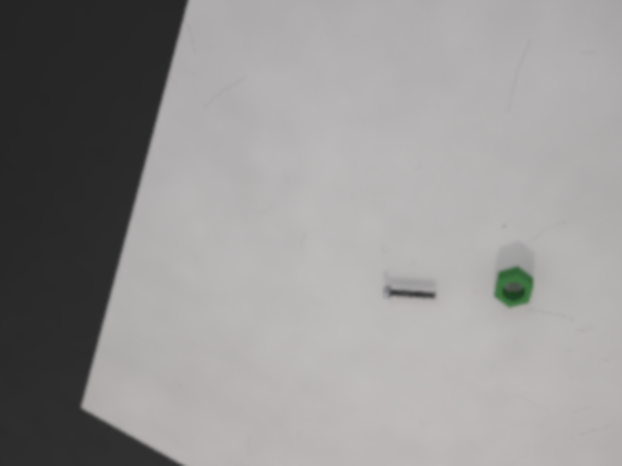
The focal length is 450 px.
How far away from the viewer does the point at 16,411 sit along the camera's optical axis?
1.372 feet

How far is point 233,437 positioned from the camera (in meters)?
0.33

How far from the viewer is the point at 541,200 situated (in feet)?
0.58

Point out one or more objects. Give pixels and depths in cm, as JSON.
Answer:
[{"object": "nut", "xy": [513, 295], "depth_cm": 19.5}, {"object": "bolt", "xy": [408, 293], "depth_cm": 21.6}]

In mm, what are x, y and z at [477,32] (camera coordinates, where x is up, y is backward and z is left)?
(72, -163, -61)

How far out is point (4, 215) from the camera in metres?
0.30

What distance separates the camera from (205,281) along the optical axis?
0.27 m

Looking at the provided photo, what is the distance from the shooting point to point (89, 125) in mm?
251

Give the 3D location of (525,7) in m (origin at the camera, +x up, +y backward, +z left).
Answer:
(0.078, -0.154, -0.075)

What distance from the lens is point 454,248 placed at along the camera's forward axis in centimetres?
20.1

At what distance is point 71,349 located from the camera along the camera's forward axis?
347mm
